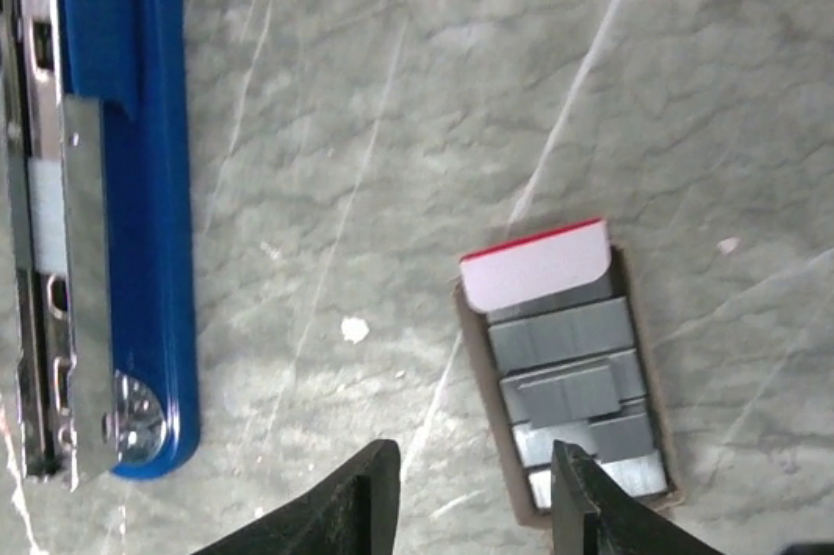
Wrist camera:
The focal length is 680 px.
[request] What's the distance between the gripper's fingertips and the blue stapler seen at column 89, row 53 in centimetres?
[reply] 12.3 cm
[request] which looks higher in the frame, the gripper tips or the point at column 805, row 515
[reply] the gripper tips
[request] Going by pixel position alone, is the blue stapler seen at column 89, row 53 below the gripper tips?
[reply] no
